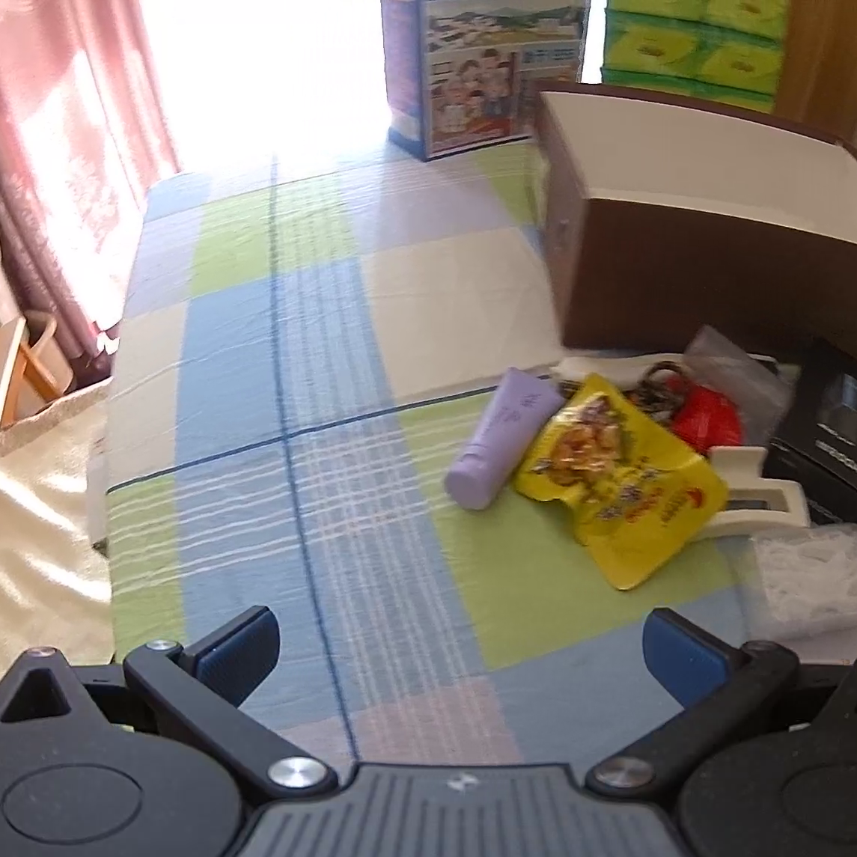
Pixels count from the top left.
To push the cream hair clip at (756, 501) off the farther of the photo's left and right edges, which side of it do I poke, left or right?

Right.

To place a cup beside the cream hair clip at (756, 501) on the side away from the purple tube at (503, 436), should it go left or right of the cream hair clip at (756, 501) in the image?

Right.

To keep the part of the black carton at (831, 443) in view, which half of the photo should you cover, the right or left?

Left.

